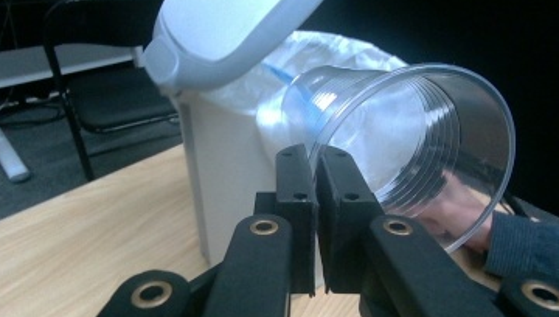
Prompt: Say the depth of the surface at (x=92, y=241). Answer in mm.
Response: 422 mm

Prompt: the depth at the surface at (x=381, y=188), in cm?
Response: 20.0 cm

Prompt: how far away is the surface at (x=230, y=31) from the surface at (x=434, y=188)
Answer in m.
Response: 0.147 m

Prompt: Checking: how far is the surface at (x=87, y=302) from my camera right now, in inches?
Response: 14.0 in

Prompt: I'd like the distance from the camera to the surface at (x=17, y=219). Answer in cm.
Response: 44.1 cm

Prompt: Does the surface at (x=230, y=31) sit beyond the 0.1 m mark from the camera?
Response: yep

